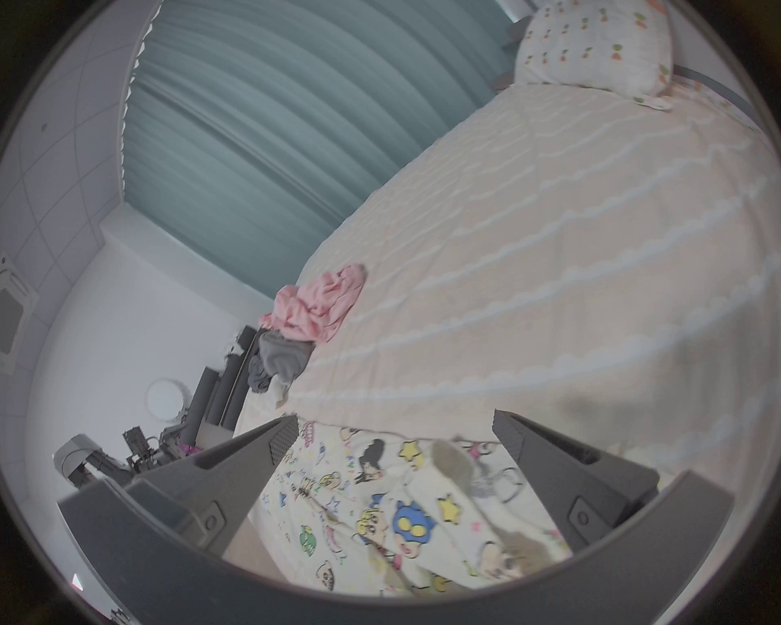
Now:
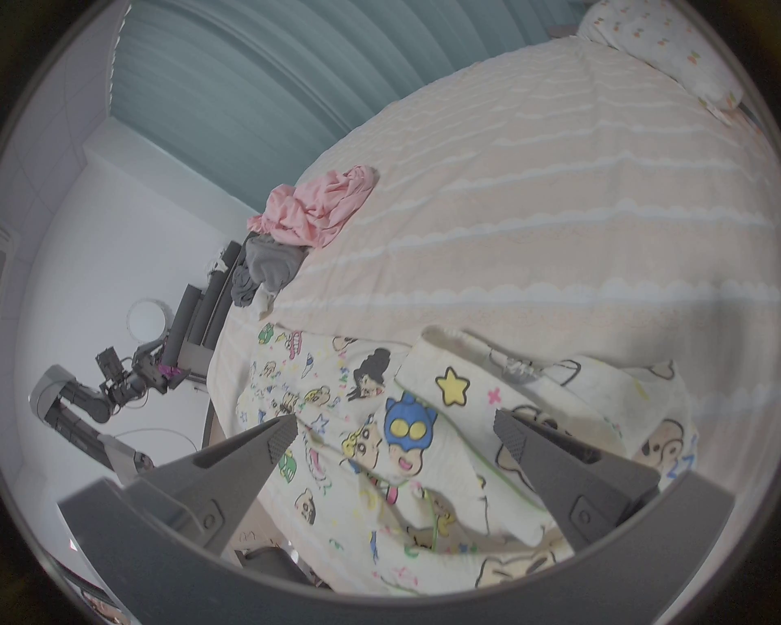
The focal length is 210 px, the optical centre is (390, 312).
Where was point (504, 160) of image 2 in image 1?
[463, 251]
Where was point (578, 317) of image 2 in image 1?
[532, 398]
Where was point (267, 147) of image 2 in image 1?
[271, 238]
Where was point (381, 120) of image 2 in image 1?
[366, 209]
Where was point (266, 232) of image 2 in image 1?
[276, 328]
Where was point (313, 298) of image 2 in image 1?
[321, 390]
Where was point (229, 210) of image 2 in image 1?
[241, 296]
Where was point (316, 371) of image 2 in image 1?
[327, 459]
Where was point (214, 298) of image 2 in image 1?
[231, 380]
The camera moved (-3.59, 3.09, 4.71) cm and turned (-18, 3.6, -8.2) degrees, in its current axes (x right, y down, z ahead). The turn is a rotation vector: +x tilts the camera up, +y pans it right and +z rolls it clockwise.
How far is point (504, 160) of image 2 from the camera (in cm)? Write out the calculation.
Same point in image 1: (463, 251)
Lens distortion: too large to triangulate
Estimated depth ≈ 20.8 cm
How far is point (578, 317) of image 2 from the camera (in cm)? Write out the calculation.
Same point in image 1: (532, 398)
Lens distortion: too large to triangulate
Estimated depth ≈ 11.7 cm
